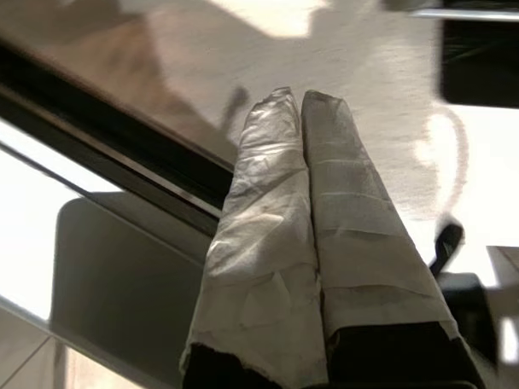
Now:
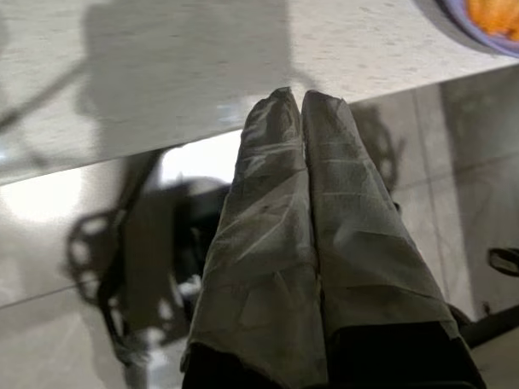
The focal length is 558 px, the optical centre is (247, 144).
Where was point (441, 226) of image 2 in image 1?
out of view
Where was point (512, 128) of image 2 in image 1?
out of view
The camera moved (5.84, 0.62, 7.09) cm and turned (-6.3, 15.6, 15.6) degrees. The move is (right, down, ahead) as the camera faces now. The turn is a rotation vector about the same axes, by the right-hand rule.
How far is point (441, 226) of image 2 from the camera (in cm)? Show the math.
Same point in image 1: out of view, so can't triangulate
Estimated depth: about 134.8 cm
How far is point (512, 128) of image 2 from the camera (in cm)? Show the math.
Same point in image 1: out of view, so can't triangulate
Estimated depth: about 137.5 cm
